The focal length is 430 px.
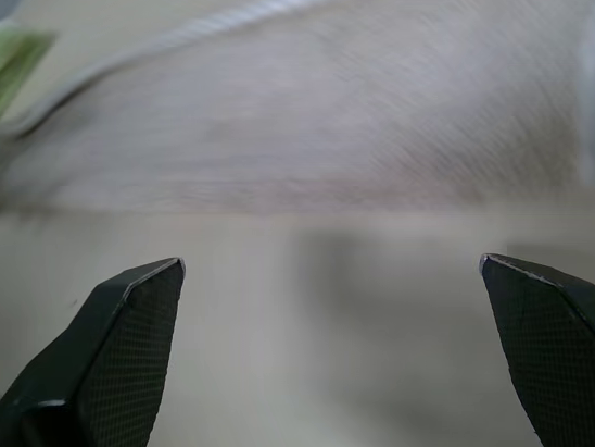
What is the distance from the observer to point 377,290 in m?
0.13

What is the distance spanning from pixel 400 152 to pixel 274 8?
0.417 feet

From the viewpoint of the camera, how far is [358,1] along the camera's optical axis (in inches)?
7.28

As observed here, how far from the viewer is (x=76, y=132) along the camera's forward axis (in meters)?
0.30

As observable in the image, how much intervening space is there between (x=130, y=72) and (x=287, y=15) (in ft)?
0.44

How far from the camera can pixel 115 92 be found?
0.961 feet

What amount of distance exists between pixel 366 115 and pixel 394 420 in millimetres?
101

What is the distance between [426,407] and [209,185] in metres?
0.13

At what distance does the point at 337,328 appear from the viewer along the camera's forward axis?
129 millimetres

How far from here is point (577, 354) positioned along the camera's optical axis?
0.218 feet

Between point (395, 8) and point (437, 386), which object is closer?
point (437, 386)

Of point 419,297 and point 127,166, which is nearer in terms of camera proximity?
point 419,297

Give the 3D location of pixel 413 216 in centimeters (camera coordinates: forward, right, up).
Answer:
(13.0, 3.5, 0.2)

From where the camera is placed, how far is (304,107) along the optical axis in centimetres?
17.7

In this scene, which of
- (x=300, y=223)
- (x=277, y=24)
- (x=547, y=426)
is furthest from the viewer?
(x=277, y=24)

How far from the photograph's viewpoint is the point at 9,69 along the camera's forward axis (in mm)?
464

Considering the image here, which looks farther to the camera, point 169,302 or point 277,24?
point 277,24

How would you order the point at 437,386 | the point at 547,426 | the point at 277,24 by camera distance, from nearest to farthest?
1. the point at 547,426
2. the point at 437,386
3. the point at 277,24

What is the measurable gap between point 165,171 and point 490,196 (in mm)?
156

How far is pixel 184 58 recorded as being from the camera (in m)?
0.26

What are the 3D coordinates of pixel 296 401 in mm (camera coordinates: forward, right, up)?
(126, 0, -53)

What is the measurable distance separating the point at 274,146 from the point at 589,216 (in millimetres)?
114

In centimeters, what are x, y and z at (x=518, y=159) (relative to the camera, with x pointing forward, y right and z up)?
(11.8, 6.1, 1.8)
